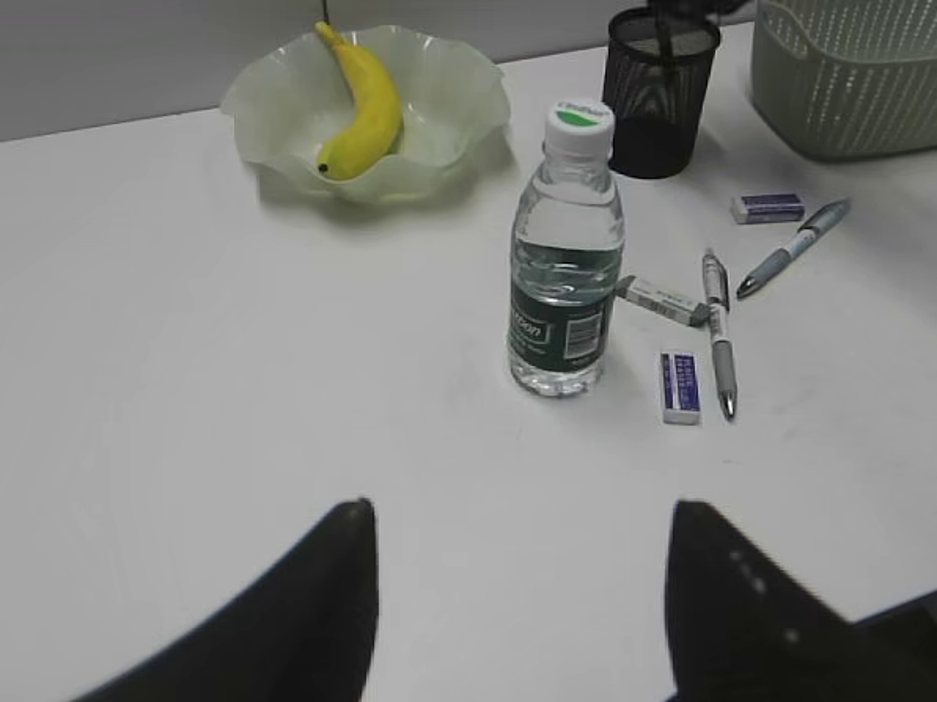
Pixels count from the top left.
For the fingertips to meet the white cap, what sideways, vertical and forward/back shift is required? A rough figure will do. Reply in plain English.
3 cm right, 5 cm up and 26 cm forward in the gripper frame.

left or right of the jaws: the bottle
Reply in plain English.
Right, judging by the image.

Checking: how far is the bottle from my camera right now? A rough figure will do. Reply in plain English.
The bottle sits about 37 cm away.

